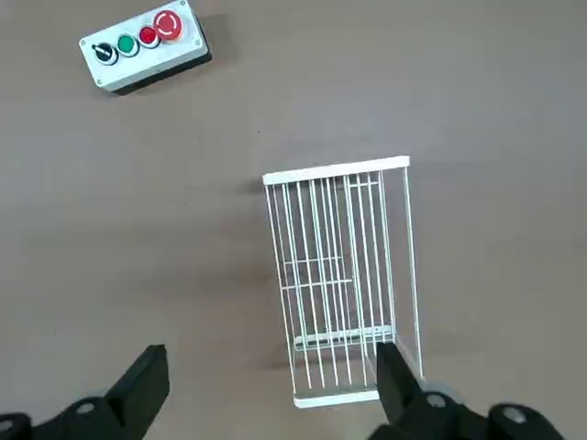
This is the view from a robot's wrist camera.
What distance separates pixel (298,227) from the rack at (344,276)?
Roughly 0.118 m.
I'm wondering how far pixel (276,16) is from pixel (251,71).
Roughly 0.093 m.
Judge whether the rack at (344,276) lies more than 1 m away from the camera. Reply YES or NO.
NO
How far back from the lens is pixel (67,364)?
I'd say 0.651 m.
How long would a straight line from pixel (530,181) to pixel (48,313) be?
0.877 m or so.
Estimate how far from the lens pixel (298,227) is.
0.607 m from the camera.
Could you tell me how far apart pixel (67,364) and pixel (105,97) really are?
Around 0.487 m.
